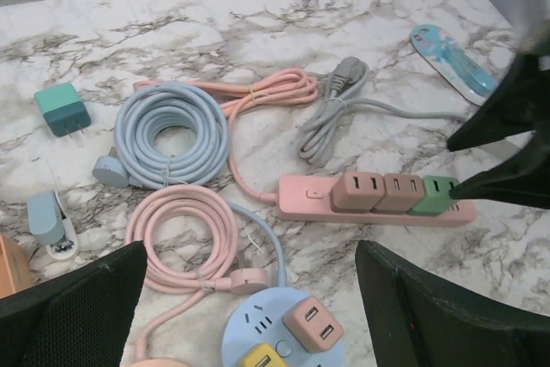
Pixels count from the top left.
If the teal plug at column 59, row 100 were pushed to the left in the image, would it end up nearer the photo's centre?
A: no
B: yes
A
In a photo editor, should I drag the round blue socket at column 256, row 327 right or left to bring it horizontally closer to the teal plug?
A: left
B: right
A
